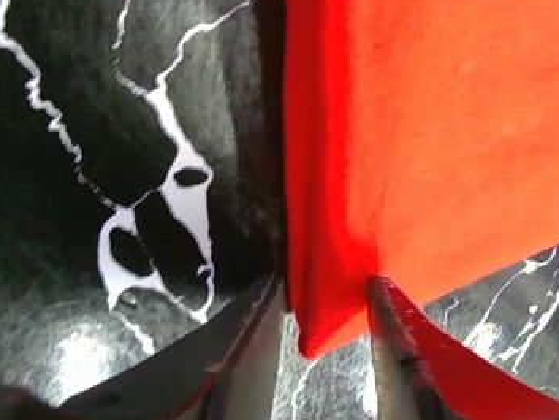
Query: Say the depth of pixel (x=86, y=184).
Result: 12 cm
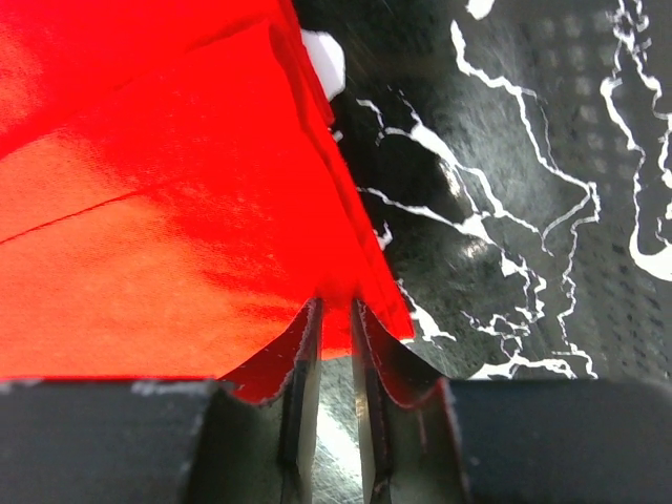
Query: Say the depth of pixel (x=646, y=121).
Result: 11 cm
